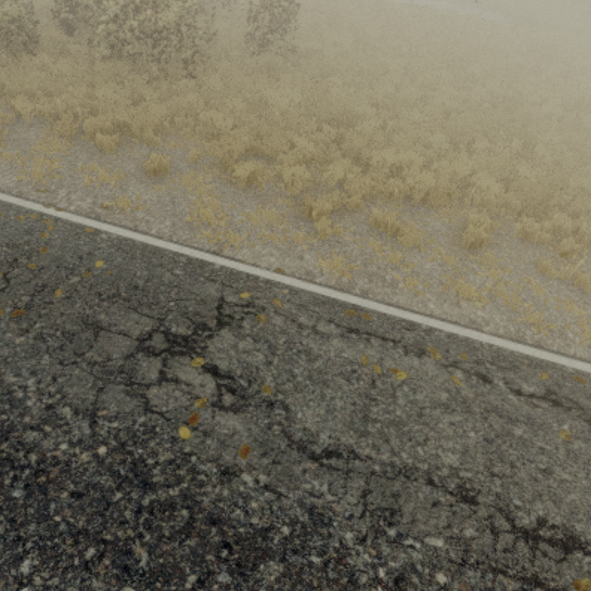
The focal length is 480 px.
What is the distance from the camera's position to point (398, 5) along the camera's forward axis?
792 inches

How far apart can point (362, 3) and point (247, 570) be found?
69.9 ft

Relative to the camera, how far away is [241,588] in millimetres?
4318

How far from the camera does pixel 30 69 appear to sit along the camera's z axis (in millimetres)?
10791

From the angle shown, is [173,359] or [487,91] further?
[487,91]

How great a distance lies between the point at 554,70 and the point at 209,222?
1448 cm

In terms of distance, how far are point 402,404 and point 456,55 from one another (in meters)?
13.5

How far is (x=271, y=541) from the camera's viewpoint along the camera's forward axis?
459cm

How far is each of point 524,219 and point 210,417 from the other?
6.58 metres

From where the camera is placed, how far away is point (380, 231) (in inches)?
331

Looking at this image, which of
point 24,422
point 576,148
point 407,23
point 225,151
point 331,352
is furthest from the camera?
point 407,23

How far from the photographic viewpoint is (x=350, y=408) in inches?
222

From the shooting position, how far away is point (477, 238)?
328 inches

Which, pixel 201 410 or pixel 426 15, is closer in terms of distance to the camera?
pixel 201 410

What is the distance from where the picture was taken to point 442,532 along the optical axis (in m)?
4.87

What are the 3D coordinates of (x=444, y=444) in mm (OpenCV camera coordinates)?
(1598, 1555, 5506)

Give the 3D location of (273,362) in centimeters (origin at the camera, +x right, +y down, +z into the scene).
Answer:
(-28, 76, 593)

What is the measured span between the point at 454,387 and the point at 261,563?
2.99 m

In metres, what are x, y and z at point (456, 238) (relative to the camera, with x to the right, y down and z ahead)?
(2.85, -1.07, 8.55)

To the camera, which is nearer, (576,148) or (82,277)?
(82,277)

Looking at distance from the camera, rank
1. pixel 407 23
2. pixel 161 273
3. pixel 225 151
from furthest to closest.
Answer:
pixel 407 23 → pixel 225 151 → pixel 161 273

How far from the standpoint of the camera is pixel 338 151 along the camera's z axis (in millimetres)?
9887

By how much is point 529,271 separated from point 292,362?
15.4 ft
